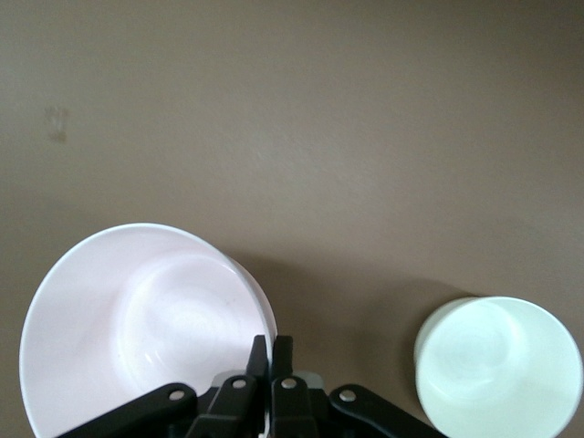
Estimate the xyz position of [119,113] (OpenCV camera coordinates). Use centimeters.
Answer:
(-15.4, -9.6, 30.7)

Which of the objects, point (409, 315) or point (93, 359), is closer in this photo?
point (93, 359)

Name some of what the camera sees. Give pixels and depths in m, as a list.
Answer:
- pale pink bowl (137,319): 0.199 m

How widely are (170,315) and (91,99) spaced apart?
0.222m

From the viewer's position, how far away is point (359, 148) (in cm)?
30.0

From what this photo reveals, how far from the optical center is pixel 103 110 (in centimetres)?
30.7

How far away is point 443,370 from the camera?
29.1 centimetres

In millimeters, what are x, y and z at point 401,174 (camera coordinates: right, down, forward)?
(90, -41, 299)

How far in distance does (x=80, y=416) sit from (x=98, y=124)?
0.239 metres

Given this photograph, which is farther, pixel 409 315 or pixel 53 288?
pixel 409 315

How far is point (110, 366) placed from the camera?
189mm

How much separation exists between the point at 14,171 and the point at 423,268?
36.9 centimetres

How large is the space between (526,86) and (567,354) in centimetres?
21.4

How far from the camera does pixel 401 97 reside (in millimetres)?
297

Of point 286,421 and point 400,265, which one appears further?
point 400,265

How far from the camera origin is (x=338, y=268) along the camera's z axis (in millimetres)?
303

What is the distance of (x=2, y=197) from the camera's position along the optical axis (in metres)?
0.312

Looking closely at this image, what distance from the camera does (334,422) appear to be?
0.107m
